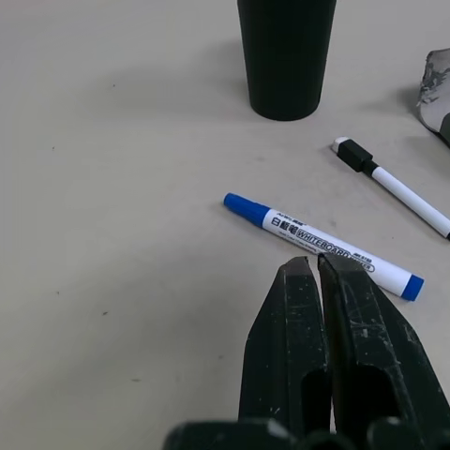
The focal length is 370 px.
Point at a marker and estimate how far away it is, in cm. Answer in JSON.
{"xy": [387, 276], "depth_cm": 16.6}
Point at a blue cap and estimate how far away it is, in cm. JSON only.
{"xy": [252, 211], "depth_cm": 19.0}
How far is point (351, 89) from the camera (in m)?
0.269
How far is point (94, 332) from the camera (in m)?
0.156
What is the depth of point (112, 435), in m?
0.130
